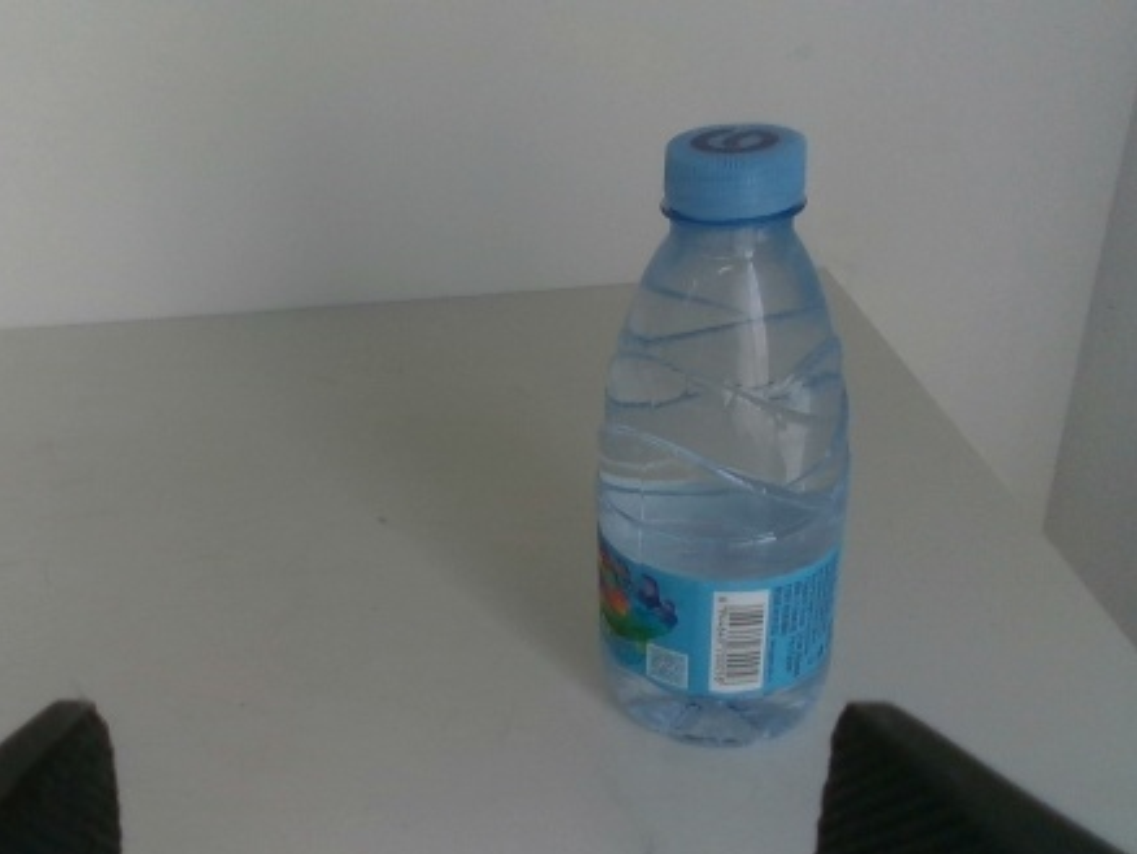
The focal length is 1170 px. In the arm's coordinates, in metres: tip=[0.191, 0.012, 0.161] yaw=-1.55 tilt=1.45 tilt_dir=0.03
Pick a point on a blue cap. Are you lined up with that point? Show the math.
Blue cap: at (735, 164)
Going straight down, the gripper lands: below the picture
Gap right in the picture ≈ 0.066 m
Gap up in the picture ≈ 0.174 m
Picture right, in the arm's axes = (cos(yaw), sin(yaw)) = (cos(-1.55), sin(-1.55)) = (0.021, -1.000)
Picture up, in the arm's axes = (-sin(yaw), cos(yaw)) = (1.000, 0.021)
Move = gap right × picture right + gap up × picture up = 0.066 × (0.021, -1.000) + 0.174 × (1.000, 0.021) = (0.175, -0.062) m
New position = tip + move = (0.191, 0.012) + (0.175, -0.062) = (0.366, -0.050) m
Distance to move = √(0.175² + (-0.062)²) = 0.186 m
Lined up (within 0.02 m)? 0.186 ≥ 0.02, so no
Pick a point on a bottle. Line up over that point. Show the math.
Bottle: at (725, 429)
Going straight down, the gripper lands: below the picture
Gap right in the picture ≈ 0.068 m
Gap up in the picture ≈ 0.175 m
Picture right, in the arm's axes = (cos(yaw), sin(yaw)) = (cos(-1.55), sin(-1.55)) = (0.021, -1.000)
Picture up, in the arm's axes = (-sin(yaw), cos(yaw)) = (1.000, 0.021)
Move = gap right × picture right + gap up × picture up = 0.068 × (0.021, -1.000) + 0.175 × (1.000, 0.021) = (0.176, -0.064) m
New position = tip + move = (0.191, 0.012) + (0.176, -0.064) = (0.367, -0.052) m
Distance to move = √(0.176² + (-0.064)²) = 0.187 m
Lined up before the move (within 0.02 m)? 0.187 ≥ 0.02, so no
